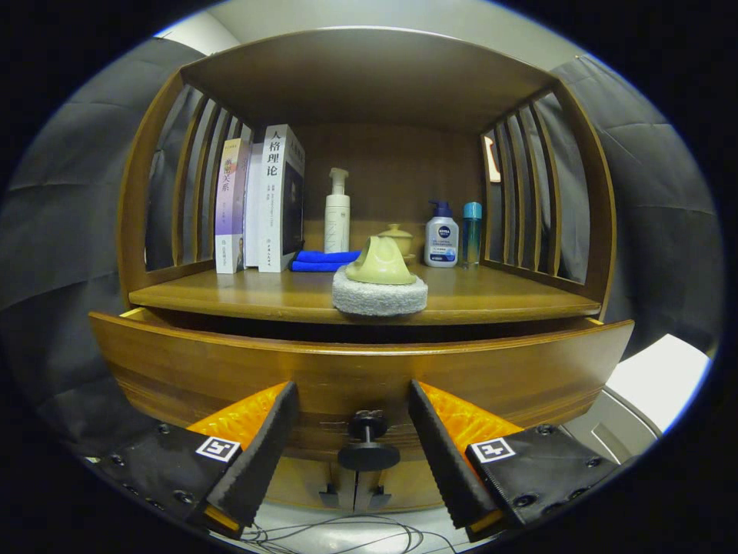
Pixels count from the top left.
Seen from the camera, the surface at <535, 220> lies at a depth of thirteen inches.
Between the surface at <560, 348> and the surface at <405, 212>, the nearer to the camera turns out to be the surface at <560, 348>.
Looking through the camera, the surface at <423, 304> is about seven inches away.
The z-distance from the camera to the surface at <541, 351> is five inches.
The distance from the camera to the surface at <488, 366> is five inches.
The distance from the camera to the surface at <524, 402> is six inches.
